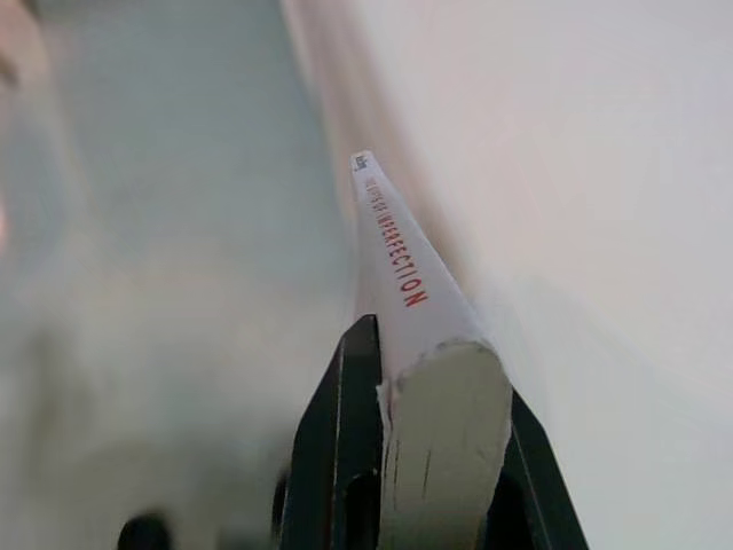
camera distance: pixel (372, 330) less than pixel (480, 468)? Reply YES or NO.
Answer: NO
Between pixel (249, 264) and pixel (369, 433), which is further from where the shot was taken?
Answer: Pixel (249, 264)
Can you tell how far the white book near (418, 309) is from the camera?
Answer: 69 mm
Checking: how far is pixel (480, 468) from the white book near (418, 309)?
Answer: 23 mm
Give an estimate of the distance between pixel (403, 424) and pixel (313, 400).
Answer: 19 mm
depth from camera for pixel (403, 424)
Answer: 58 mm
